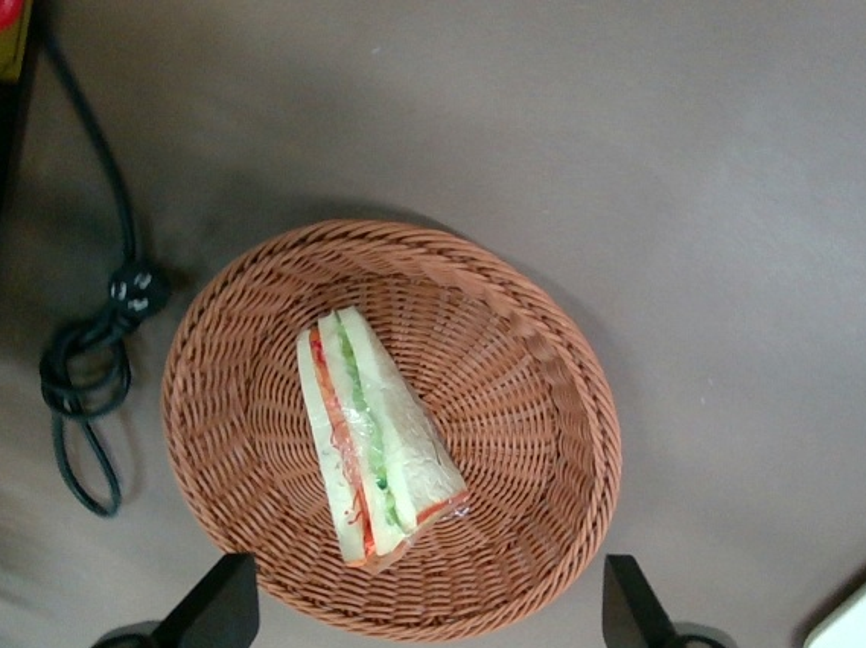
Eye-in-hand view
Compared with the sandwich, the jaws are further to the right in the image.
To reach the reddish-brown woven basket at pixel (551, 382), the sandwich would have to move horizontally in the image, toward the right.
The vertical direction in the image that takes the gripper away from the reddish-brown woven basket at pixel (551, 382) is down.
